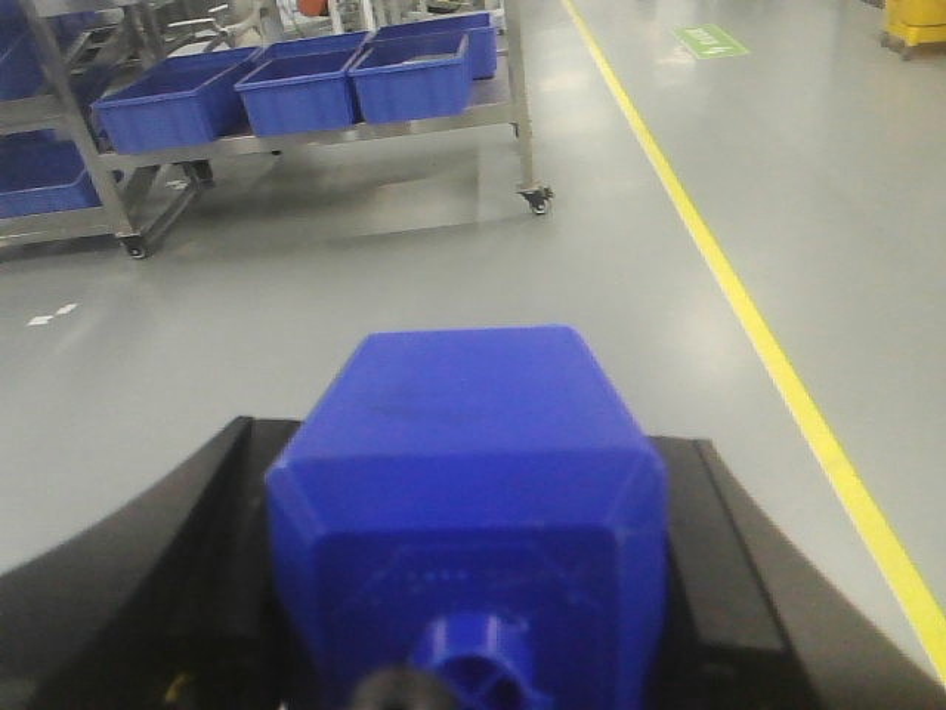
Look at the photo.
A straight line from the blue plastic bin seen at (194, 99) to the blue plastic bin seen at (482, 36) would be 97 centimetres long.
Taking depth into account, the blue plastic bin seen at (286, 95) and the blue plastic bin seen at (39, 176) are 116 centimetres apart.
